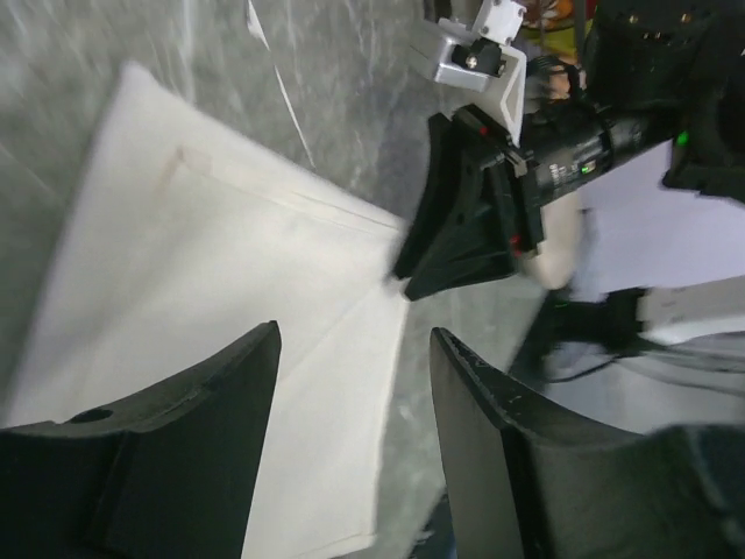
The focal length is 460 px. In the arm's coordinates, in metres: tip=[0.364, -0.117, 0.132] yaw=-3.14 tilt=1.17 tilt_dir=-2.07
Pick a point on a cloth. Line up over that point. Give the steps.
Cloth: pixel (200, 238)
Where the gripper would land: (185, 325)
Error right in the image ≈ 0.006 m
Error up in the image ≈ 0.045 m
Image right, in the arm's axes = (cos(yaw), sin(yaw)) = (cos(-3.14), sin(-3.14)) = (-1.000, -0.002)
Image up, in the arm's axes = (-sin(yaw), cos(yaw)) = (0.002, -1.000)
Move = error right · image right + error up · image up = 0.006 · (-1.000, -0.002) + 0.045 · (0.002, -1.000) = (-0.006, -0.045) m
New position = tip + move = (0.364, -0.117) + (-0.006, -0.045) = (0.358, -0.162) m
Length of the move = √((-0.006)² + (-0.045)²) = 0.045 m
Lined up before the move (within 0.02 m)? 0.045 ≥ 0.02, so no
